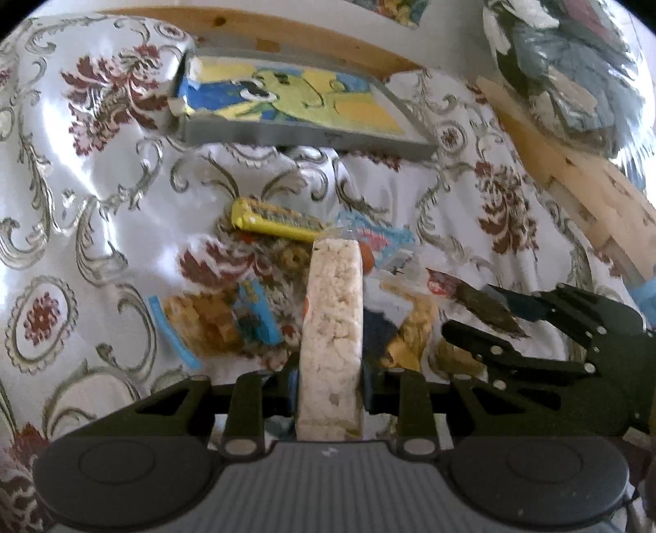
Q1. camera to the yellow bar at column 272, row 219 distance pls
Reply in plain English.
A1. The camera is 26.1 centimetres from the yellow bar at column 272, row 219.

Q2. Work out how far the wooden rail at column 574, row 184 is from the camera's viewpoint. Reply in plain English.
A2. Approximately 45.0 centimetres.

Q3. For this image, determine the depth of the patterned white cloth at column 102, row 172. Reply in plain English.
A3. Depth: 21.4 centimetres.

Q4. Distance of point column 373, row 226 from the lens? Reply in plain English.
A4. 33.8 centimetres or so.

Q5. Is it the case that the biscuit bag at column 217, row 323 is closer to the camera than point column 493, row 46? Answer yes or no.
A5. Yes

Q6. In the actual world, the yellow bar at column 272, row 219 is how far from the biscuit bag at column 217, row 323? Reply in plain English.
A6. About 11.0 centimetres.

